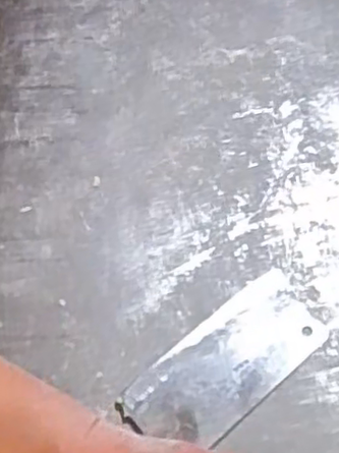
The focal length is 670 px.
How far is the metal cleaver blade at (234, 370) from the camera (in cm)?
56.2
